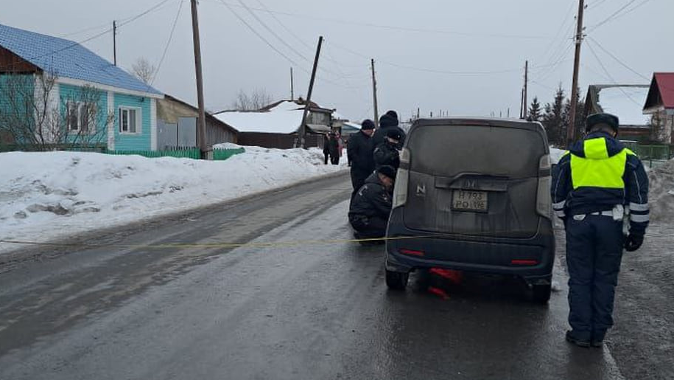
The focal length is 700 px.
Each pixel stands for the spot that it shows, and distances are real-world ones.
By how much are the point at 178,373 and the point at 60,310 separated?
7.03 ft

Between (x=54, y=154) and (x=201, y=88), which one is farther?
(x=201, y=88)

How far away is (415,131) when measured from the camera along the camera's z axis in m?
7.06

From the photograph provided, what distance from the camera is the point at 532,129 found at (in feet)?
22.7

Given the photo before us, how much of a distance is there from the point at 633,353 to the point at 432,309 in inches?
70.5

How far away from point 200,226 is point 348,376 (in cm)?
809

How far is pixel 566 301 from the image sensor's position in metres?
7.14

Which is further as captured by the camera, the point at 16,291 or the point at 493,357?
the point at 16,291

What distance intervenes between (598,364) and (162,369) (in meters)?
3.12

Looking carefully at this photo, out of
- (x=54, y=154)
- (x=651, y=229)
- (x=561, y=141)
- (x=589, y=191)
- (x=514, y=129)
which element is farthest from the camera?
(x=561, y=141)

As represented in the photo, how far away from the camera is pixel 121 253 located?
9.28 metres

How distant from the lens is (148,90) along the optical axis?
33081mm

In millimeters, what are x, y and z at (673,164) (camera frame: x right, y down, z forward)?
(6927, -514, 14815)

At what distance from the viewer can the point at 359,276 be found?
26.1 ft

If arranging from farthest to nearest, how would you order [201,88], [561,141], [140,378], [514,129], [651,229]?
[561,141] > [201,88] > [651,229] > [514,129] > [140,378]

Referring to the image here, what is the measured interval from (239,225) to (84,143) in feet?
39.5

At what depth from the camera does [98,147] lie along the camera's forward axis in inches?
894

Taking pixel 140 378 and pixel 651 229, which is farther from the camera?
pixel 651 229

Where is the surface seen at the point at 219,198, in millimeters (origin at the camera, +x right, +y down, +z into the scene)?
(-3048, 209, 18073)

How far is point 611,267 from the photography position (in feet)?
18.4

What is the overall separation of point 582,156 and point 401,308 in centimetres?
212

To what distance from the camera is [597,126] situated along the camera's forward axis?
19.3ft

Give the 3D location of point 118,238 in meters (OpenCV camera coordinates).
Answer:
(-3.38, 0.75, 10.73)
